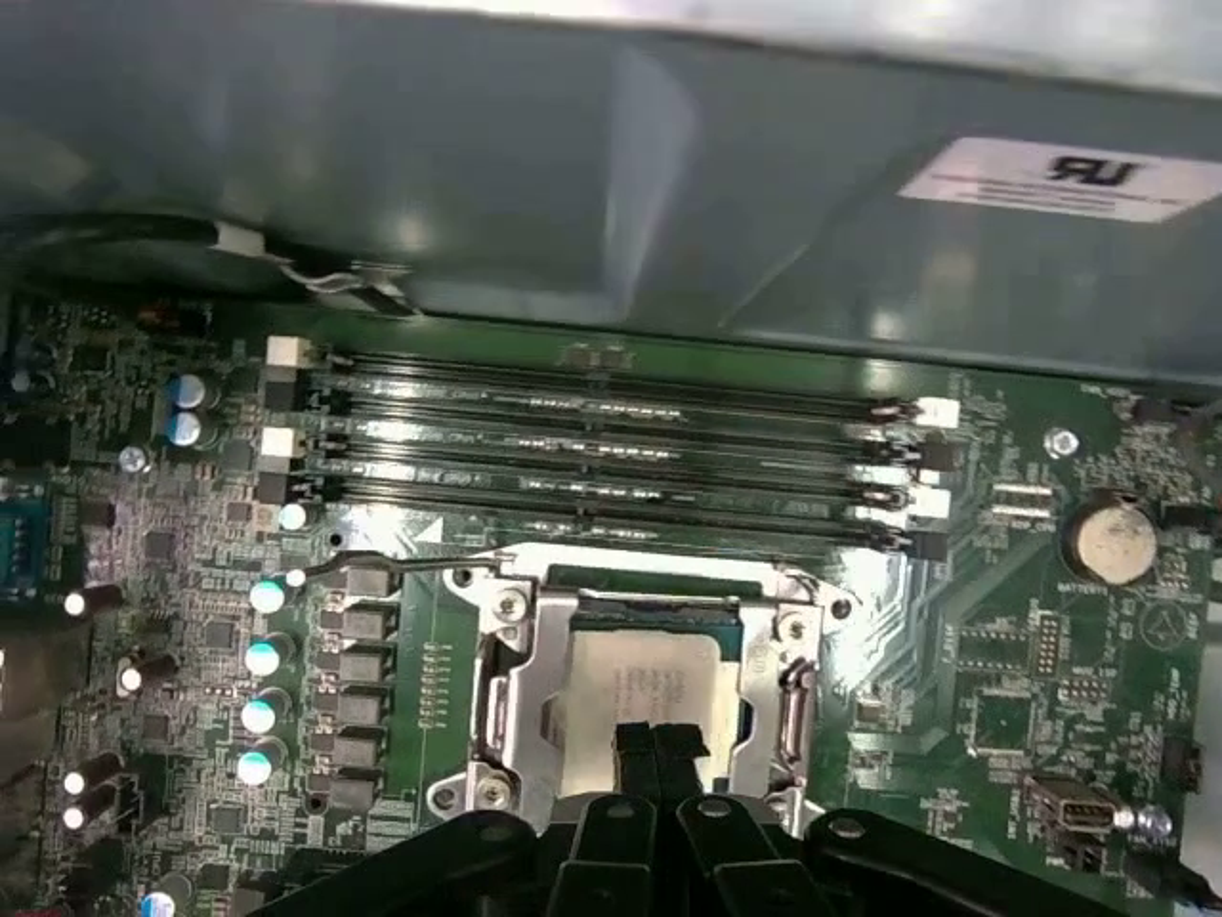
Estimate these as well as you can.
Operator: What does the round coin battery measure across?
Robot: about 2.2 centimeters
Operator: distance from camera to the round coin battery?
Robot: about 18.5 centimeters
Operator: The silver cpu cover — depth?
Robot: about 18.5 centimeters
Operator: what is distance between the round coin battery at (1112, 541) and the silver cpu cover at (783, 694)
Robot: about 9.0 centimeters
